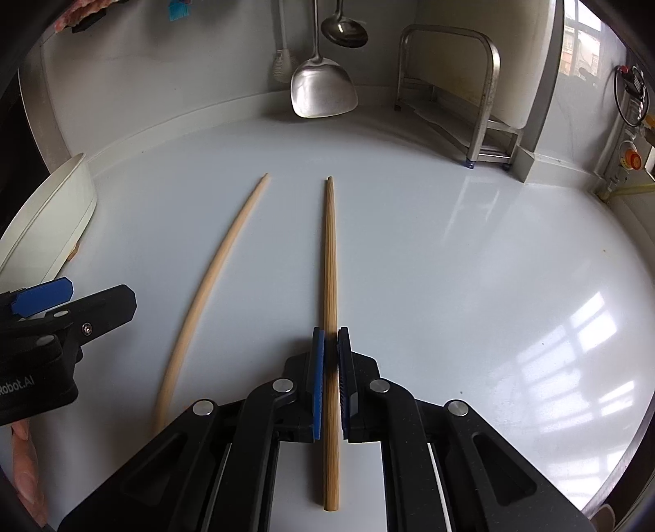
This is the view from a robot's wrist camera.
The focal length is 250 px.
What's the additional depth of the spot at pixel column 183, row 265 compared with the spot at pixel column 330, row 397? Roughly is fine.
Depth difference is 2 inches.
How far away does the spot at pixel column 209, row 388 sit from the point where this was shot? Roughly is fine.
The camera is 4 inches from the spot at pixel column 209, row 388.
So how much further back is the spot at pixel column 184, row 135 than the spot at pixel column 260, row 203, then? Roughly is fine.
By about 5 inches.
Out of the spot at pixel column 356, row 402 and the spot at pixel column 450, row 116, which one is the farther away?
The spot at pixel column 450, row 116 is the more distant one.
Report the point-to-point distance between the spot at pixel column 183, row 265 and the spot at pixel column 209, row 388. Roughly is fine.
I get 4 inches.
